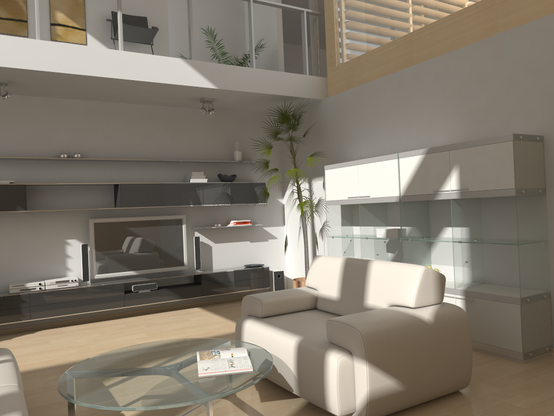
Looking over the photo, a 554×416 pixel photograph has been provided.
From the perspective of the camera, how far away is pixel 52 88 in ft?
17.4

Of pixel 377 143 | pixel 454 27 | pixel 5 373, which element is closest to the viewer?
pixel 5 373

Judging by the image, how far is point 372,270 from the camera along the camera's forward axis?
3457mm

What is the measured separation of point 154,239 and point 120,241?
424mm

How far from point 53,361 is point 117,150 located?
9.14 ft

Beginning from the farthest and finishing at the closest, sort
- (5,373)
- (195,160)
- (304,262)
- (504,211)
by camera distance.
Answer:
(304,262), (195,160), (504,211), (5,373)

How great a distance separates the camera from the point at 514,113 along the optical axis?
4076 millimetres

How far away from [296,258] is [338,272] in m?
3.34

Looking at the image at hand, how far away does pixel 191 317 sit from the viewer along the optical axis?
5.79 m

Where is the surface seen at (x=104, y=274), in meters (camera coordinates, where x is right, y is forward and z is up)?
(-2.12, 5.89, -0.81)

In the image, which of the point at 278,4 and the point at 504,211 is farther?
the point at 278,4

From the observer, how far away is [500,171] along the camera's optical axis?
3.76m

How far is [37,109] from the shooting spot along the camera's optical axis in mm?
5638

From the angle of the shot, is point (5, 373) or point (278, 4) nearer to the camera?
point (5, 373)

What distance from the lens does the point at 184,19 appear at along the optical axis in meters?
7.76

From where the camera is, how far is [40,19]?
5.68 m

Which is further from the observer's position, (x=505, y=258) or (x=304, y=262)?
(x=304, y=262)

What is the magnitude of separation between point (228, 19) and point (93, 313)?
17.2 feet

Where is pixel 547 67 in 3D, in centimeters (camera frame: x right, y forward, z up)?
(216, 382, 112)

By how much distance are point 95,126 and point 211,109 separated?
1453 millimetres

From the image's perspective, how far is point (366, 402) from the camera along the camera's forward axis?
265 cm

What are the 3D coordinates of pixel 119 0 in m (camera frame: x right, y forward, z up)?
(-1.68, 5.12, 2.21)

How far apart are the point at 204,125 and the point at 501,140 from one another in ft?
13.4
